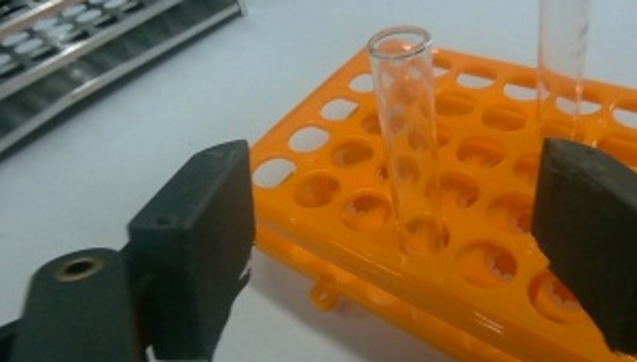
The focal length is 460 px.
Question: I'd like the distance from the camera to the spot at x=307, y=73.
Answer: approximately 0.324 m

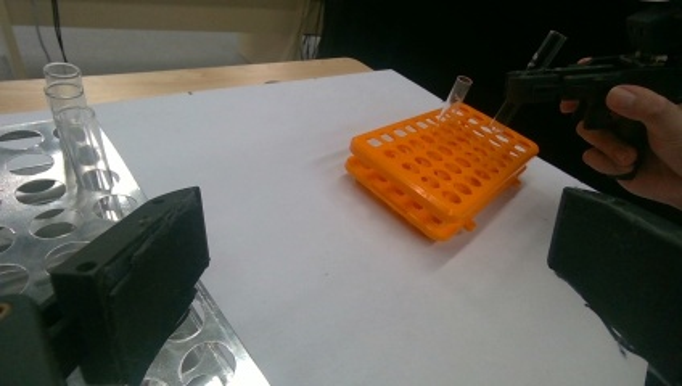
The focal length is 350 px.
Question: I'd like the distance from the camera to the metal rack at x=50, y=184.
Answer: approximately 0.169 m

